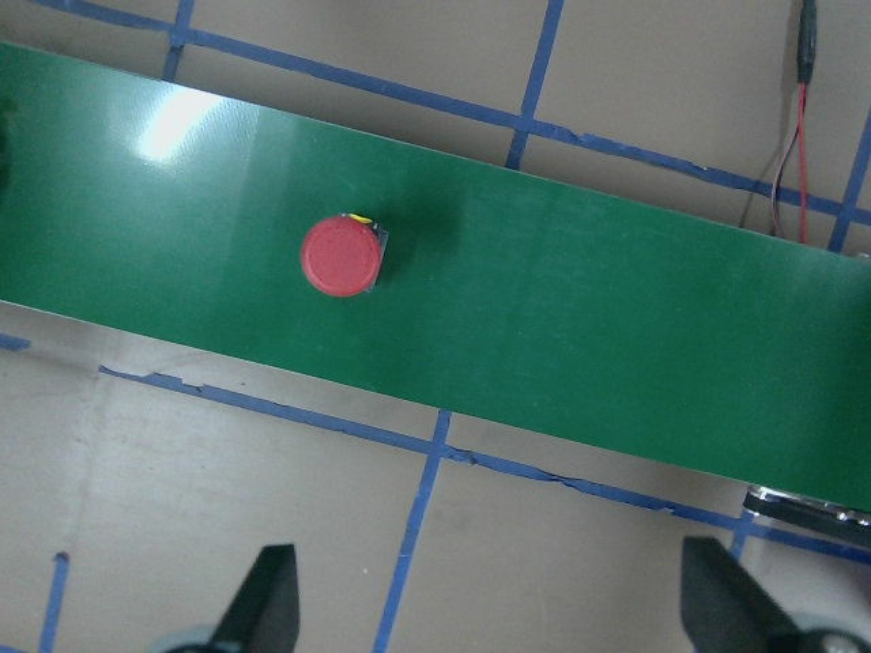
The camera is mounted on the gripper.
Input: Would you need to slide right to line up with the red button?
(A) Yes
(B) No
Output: B
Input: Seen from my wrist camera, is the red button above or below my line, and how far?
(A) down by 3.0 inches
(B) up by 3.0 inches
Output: B
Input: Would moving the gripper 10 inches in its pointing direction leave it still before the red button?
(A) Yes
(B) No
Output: B
